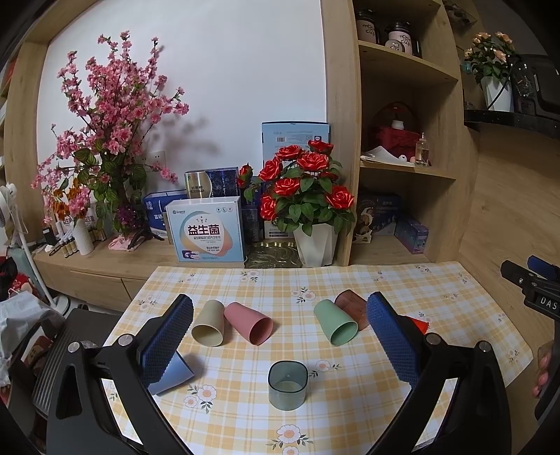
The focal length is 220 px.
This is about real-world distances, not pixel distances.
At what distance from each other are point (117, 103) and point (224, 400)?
114.4 centimetres

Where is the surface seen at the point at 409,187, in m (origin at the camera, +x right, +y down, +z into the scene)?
(0.637, -0.217, 0.896)

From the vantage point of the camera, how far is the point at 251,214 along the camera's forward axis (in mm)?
863

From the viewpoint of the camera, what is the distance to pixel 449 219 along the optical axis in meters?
0.627

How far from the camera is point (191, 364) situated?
371 millimetres

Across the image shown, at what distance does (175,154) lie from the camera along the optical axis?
35.65 inches

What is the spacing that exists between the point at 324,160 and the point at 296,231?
0.851 feet

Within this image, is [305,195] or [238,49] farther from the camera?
[238,49]

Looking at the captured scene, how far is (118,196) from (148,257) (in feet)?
1.149

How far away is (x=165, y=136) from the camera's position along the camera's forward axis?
0.865 m

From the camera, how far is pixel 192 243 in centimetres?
76.6

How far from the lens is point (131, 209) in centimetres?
88.8

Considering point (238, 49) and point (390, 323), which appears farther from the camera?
point (238, 49)

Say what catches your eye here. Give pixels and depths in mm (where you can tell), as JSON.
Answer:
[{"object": "dark teal square cup", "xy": [287, 385], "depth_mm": 339}, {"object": "pink blossom vase", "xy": [84, 236]}, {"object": "checked tablecloth", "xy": [350, 413]}]

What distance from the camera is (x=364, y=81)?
0.719 meters

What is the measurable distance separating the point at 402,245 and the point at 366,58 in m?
0.796

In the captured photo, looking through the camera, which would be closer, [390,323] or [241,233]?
[390,323]

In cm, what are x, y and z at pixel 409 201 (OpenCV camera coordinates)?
(64.0, -15.3, 90.8)
